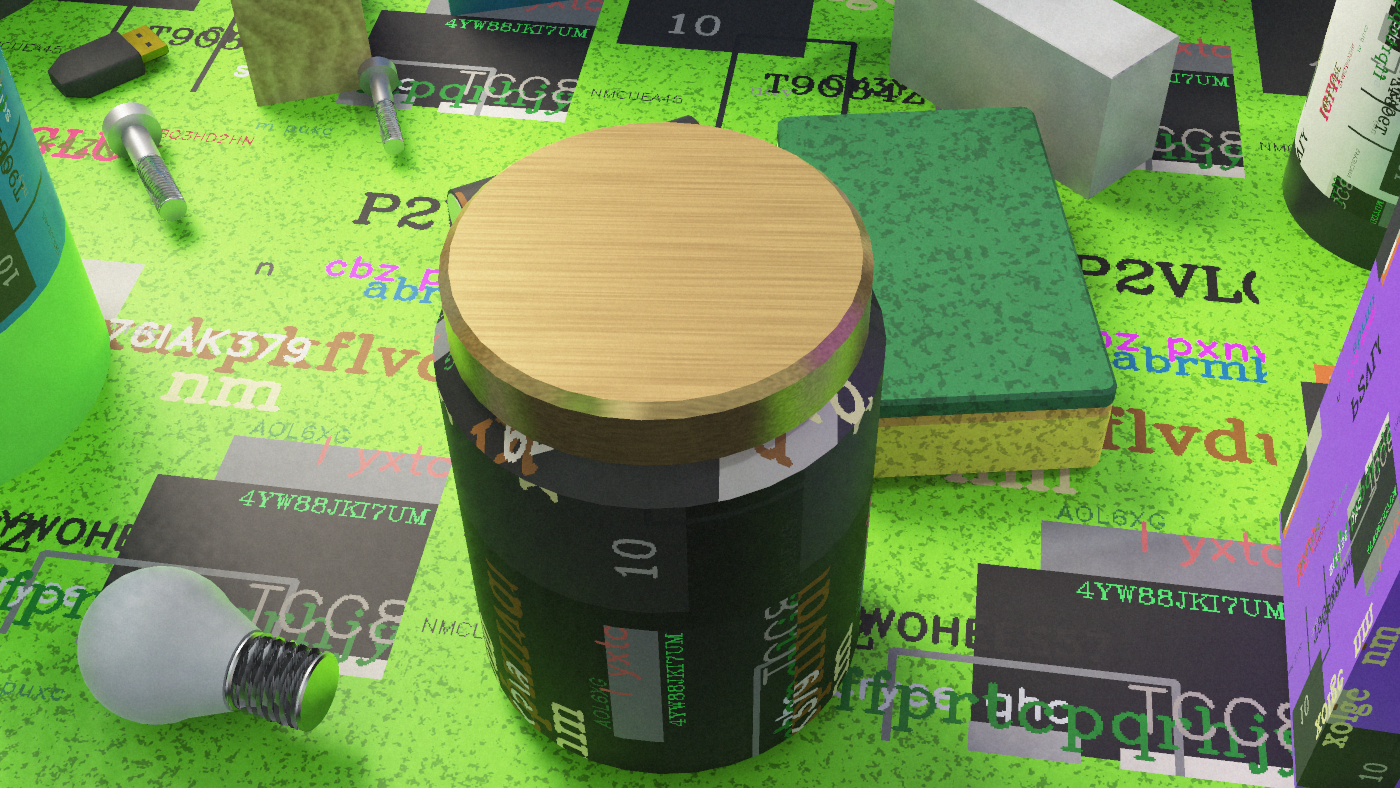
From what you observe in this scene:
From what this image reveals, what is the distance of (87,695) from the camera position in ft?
1.173

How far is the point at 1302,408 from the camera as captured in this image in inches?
16.10

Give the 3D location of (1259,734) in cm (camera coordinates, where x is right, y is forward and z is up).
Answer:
(11.6, 34.7, -7.0)

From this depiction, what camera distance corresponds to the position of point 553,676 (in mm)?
321

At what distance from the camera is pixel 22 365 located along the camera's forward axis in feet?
1.264

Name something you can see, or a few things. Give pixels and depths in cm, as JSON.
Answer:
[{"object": "bulb", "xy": [195, 656], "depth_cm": 33.3}, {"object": "jar", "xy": [663, 438], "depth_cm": 26.7}]

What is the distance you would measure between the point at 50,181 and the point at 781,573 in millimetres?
209

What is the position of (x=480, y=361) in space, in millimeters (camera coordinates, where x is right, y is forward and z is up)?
(-36, 273, 5)

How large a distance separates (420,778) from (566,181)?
12.8cm

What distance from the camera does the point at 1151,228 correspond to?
17.89 inches

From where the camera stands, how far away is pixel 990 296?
0.397 metres

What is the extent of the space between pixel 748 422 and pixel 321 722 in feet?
0.448

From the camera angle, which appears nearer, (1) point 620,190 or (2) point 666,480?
(2) point 666,480

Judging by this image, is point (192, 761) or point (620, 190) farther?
point (192, 761)

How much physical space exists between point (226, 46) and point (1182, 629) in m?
0.334

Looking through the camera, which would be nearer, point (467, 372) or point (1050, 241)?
point (467, 372)

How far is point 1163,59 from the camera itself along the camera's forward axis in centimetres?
44.6

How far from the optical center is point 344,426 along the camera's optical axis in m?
0.409
